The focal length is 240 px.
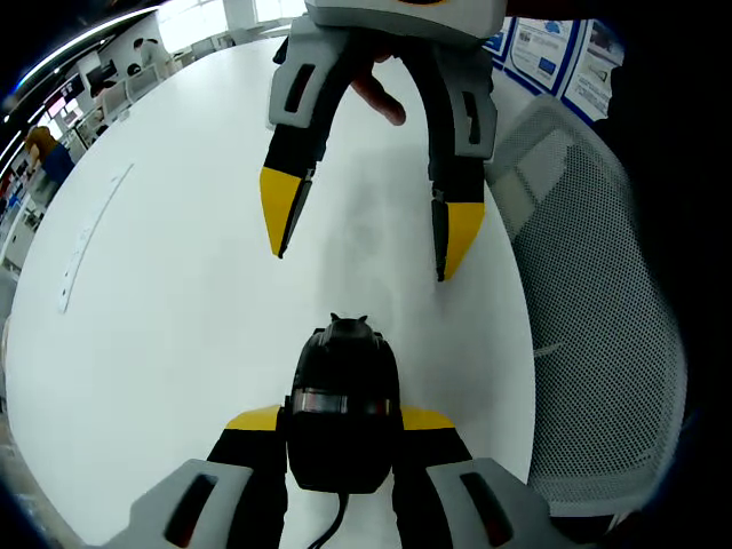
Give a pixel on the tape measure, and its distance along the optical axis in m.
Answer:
[341,400], 0.084 m

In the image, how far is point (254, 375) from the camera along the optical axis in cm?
16.1

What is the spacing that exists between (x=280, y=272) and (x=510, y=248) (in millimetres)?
230

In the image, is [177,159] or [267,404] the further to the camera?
[177,159]

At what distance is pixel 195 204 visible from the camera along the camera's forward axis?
0.222m

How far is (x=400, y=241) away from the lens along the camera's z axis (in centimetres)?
20.9

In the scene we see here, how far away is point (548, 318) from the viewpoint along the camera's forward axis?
0.189m

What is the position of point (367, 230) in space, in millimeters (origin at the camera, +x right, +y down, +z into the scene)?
(15, -54, 212)

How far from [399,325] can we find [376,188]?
143 millimetres

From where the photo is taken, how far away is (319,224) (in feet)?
0.698

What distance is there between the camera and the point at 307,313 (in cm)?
18.1

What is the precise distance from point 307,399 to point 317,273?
12.3 centimetres

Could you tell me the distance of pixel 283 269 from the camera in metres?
0.194

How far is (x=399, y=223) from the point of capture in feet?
0.711

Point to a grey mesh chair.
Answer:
(595, 310)

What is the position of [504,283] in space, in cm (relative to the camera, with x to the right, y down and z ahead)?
(14.7, -0.8, 19.9)

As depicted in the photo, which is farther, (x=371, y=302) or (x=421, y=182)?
(x=421, y=182)

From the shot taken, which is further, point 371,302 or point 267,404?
point 371,302

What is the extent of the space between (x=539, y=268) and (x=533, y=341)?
0.264 ft
